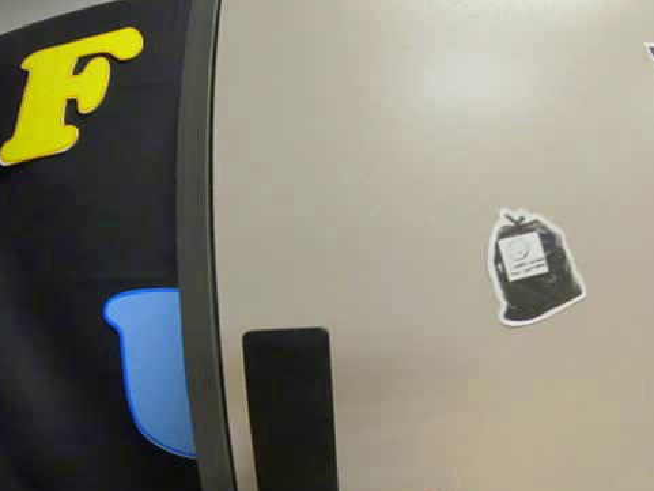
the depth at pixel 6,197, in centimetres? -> Approximately 68.0 centimetres
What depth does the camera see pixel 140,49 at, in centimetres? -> Approximately 76.3 centimetres
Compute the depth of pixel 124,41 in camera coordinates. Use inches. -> Approximately 30.1 inches
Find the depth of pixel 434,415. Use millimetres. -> Approximately 188 millimetres
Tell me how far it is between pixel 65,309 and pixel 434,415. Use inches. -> Approximately 24.7 inches
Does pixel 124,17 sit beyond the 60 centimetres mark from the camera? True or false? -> True
